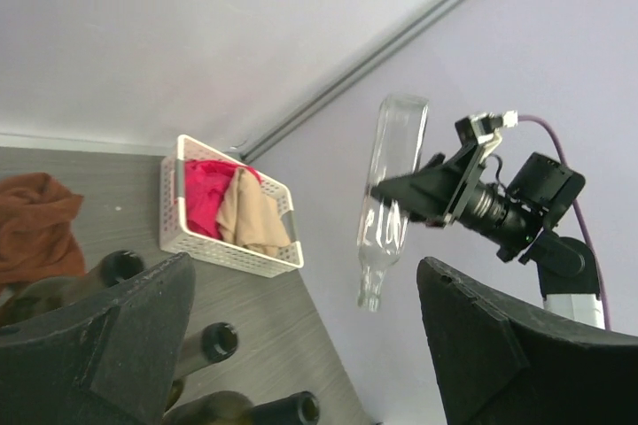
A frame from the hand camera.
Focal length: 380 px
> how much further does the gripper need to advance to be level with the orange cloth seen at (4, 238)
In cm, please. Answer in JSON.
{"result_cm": 16.9}
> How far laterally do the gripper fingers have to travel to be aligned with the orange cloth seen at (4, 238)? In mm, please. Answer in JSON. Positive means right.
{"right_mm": -339}
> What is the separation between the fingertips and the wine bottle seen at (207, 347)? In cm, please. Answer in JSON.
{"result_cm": 17.4}
